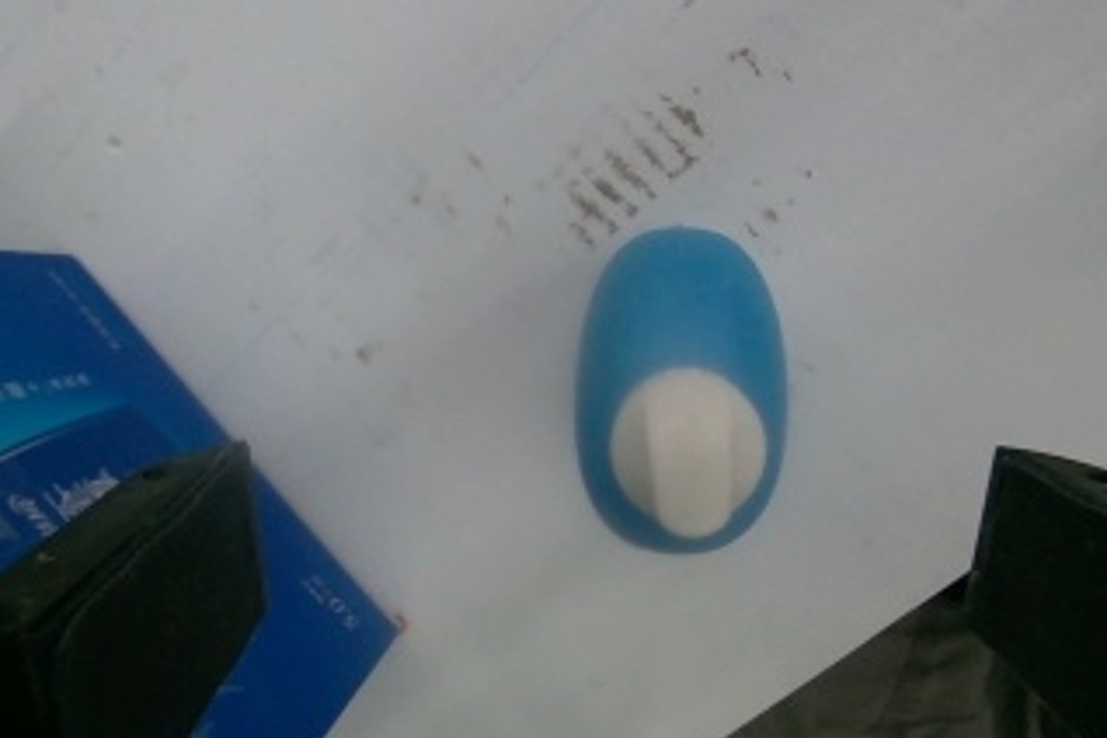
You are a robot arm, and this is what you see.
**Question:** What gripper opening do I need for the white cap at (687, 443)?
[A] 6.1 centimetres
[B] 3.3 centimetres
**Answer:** [B] 3.3 centimetres

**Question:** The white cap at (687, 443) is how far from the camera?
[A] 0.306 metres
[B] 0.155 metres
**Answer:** [B] 0.155 metres

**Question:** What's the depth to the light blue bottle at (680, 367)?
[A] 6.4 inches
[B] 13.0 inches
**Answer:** [A] 6.4 inches

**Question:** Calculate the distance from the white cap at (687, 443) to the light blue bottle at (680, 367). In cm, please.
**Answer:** 1.8 centimetres.

